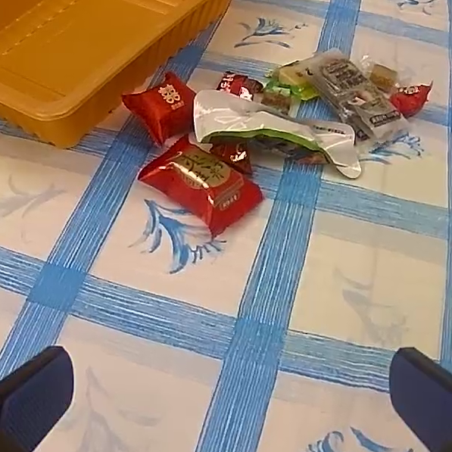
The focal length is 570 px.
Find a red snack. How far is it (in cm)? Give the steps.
Position in the image: (185, 173)
Edges: (161, 154), (242, 216)
Size in pixels = sqrt((242 - 161)^2 + (216 - 154)^2) = 102 px
Actual size ≈ 6.2 cm
Depth = focal length * actual size / size in pixels = 570 * 6.2 / 102 = 34.6 cm
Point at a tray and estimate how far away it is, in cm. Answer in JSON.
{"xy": [55, 23], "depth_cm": 47.0}
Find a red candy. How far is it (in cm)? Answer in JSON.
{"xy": [408, 101], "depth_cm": 40.3}
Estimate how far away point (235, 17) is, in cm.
48.7
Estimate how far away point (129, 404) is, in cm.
27.6
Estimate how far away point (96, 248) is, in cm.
33.2
